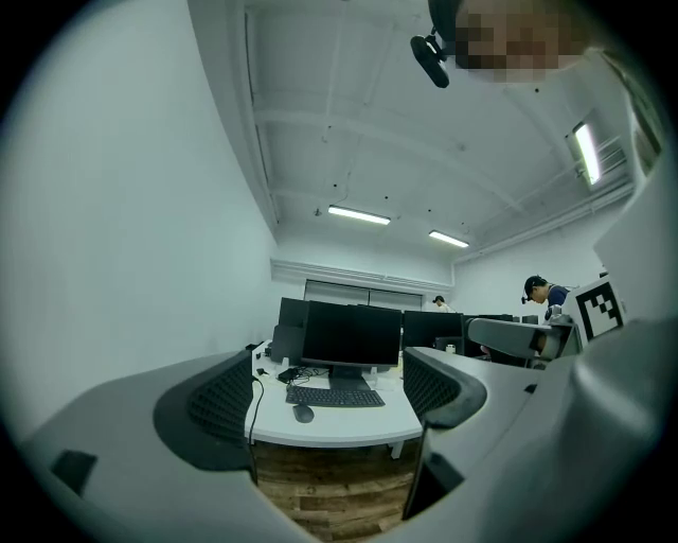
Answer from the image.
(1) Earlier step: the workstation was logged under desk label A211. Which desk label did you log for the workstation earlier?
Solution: A211
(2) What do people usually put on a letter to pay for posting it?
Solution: A postage stamp
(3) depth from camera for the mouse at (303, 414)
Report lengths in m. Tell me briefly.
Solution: The distance from the camera to the mouse at (303, 414) is 0.44 metres.
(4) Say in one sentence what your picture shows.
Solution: It shows a fisheye view past open gripper jaws of an office desk with computer equipment and some people nearby.
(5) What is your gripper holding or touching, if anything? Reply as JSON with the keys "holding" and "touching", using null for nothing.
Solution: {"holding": null, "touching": null}
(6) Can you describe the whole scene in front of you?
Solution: I see a white-walled office with a white desk holding a black monitor, a keyboard and a mouse, with more monitors behind it. People wearing dark caps are in the background on the right, and a person with a blurred face is at the top of the view. Long ceiling lights are on and the floor looks like wood.
